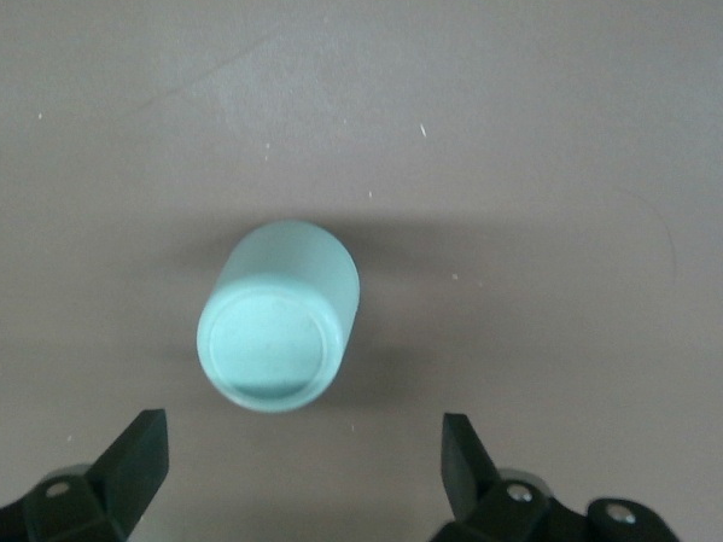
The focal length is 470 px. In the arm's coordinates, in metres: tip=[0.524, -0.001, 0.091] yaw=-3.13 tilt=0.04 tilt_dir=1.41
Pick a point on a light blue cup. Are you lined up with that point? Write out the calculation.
Light blue cup: pixel (279, 313)
Spot straight below the gripper: (311, 403)
Offset right in the image ~ -0.011 m
Offset up in the image ~ 0.036 m
Image right, in the arm's axes = (cos(yaw), sin(yaw)) = (cos(-3.13), sin(-3.13)) = (-1.000, -0.012)
Image up, in the arm's axes = (-sin(yaw), cos(yaw)) = (0.012, -1.000)
Move = offset right * image right + offset up * image up = -0.011 * (-1.000, -0.012) + 0.036 * (0.012, -1.000) = (0.011, -0.036) m
Goal = tip + move = (0.524, -0.001) + (0.011, -0.036) = (0.535, -0.037) m
Distance to move = sqrt(0.011**2 + (-0.036)**2) = 0.038 m
Lined up (within 0.02 m)? 0.038 >= 0.02, so no
